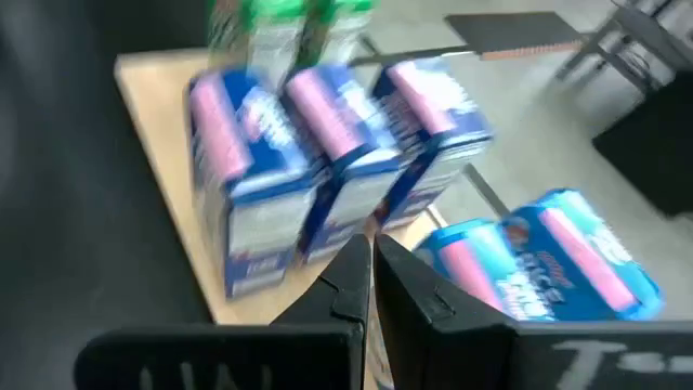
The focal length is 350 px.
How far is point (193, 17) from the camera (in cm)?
44.5
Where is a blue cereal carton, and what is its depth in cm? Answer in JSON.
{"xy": [253, 173], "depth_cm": 14.0}
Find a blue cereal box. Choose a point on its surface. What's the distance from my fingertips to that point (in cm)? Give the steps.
Where the fingertips would meet: at (379, 254), depth ≈ 10.9 cm
Blue cereal box: at (439, 125), depth ≈ 20.1 cm
Forward = object depth - fingertip depth = 20.1 - 10.9 = 9.2 cm
Right of the fingertips ≈ 4.3 cm
Down from the fingertips ≈ -5.8 cm
Straight-line distance = √(forward² + right² + down²) = √(9.2² + 4.3² + (-5.8)²) = 11.7 cm
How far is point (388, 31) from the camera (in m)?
2.13
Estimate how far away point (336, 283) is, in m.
0.07
